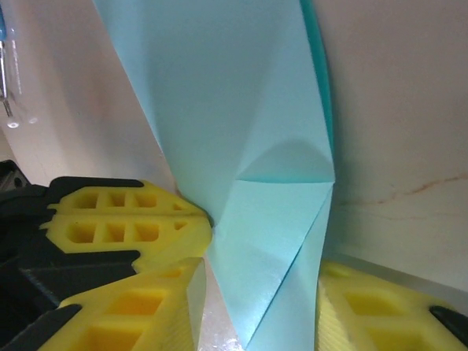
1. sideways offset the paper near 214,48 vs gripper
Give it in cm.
Roughly 1.4 cm to the left.
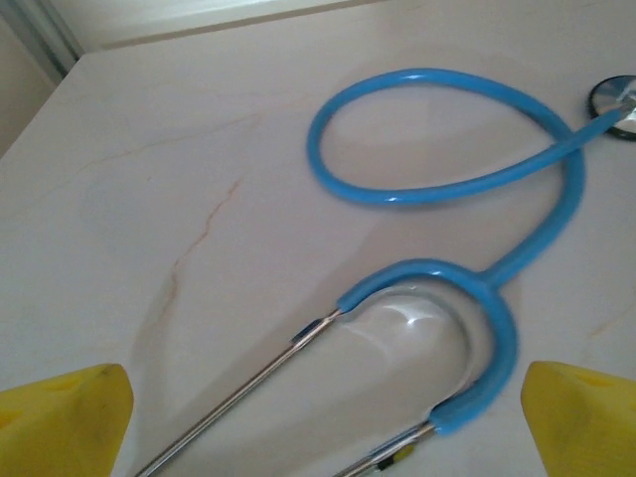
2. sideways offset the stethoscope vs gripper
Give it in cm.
Roughly 15.8 cm to the right.
